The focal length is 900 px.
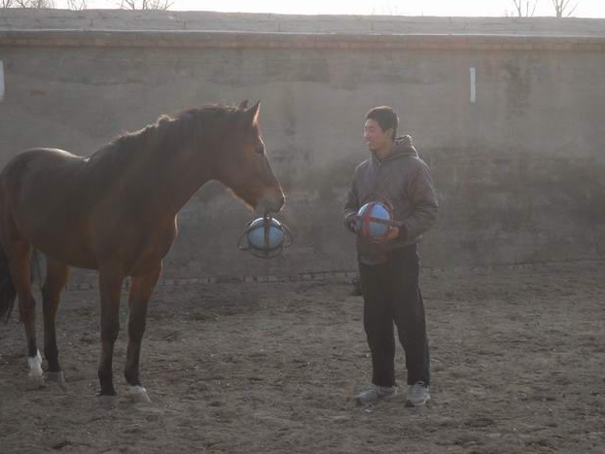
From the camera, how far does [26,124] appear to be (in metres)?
11.2

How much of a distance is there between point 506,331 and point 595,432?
3.16 m

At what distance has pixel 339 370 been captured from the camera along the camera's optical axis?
22.2ft

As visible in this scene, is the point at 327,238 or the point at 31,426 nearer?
the point at 31,426

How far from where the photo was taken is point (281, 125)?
11818 millimetres

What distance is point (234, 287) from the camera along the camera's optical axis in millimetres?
11137

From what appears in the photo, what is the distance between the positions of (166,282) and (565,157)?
19.1 feet

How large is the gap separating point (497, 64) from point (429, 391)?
7494 mm

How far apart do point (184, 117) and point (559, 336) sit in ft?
12.8

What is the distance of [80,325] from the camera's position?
29.2 feet

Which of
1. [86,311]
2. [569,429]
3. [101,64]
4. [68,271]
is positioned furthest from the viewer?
[101,64]

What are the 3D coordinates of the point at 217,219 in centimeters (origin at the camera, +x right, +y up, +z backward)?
(-109, 10, -1158)

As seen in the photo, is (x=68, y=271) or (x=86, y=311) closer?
(x=68, y=271)

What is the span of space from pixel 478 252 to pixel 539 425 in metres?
7.41

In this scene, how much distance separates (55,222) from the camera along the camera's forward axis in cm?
644

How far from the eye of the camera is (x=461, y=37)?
475 inches

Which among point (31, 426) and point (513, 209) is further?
point (513, 209)

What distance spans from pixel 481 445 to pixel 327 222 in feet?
24.0

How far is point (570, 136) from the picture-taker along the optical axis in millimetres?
12735

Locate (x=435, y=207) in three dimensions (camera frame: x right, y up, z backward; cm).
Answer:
(82, 12, -558)

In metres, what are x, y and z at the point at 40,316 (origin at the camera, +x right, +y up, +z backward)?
(-2.73, -0.93, -9.47)

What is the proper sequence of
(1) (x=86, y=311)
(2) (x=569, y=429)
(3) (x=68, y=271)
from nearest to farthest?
(2) (x=569, y=429), (3) (x=68, y=271), (1) (x=86, y=311)

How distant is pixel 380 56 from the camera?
12.0 m
